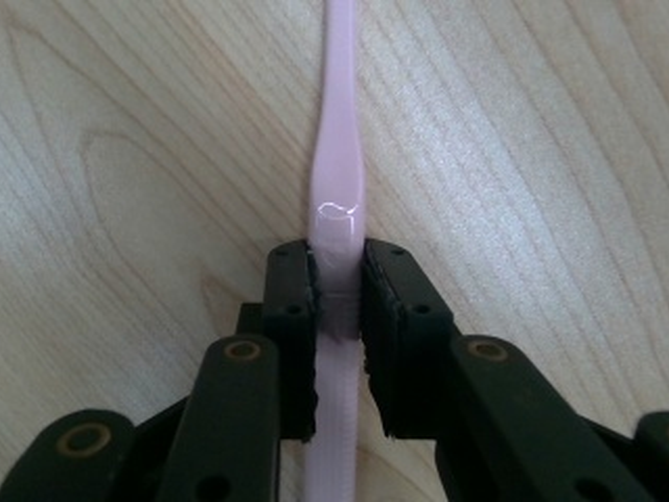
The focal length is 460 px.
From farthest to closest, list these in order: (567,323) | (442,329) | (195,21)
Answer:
(567,323) → (195,21) → (442,329)

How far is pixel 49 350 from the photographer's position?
0.109 metres

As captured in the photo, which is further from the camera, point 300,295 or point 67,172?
point 67,172

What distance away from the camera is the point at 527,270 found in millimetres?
115

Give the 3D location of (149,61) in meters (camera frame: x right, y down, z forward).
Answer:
(-0.041, -0.042, 0.097)

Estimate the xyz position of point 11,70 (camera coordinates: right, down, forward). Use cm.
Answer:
(-7.2, -4.1, 9.5)

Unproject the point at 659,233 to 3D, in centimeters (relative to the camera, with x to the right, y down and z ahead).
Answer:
(7.8, -0.4, 11.6)

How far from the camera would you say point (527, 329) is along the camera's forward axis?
119mm

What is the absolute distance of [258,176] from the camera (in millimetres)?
105

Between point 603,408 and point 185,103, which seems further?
point 603,408

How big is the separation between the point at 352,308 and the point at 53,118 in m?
0.080

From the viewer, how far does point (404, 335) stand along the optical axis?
7.2cm

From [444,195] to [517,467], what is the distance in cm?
6.9

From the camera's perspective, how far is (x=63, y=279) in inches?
4.17

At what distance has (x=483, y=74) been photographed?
0.104 m

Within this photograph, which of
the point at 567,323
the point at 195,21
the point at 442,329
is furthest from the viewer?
the point at 567,323

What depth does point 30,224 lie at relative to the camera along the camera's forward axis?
0.102 m

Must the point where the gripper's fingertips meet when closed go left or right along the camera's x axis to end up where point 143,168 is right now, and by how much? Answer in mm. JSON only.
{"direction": "left", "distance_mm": 44}

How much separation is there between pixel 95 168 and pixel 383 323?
75 mm

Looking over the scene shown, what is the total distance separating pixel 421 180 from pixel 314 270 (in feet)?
0.120

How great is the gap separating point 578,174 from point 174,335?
4.12 inches

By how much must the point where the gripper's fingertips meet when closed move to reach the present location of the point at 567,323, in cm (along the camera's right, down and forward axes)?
(5.9, 1.2, 0.7)

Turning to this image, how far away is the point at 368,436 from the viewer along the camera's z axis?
0.109m

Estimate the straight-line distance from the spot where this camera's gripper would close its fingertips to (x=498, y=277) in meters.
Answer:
0.041

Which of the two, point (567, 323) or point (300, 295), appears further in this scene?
point (567, 323)

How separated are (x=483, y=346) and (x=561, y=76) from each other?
0.227 feet

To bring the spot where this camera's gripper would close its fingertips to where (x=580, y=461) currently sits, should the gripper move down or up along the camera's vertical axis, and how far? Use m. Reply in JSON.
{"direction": "down", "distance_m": 0.016}
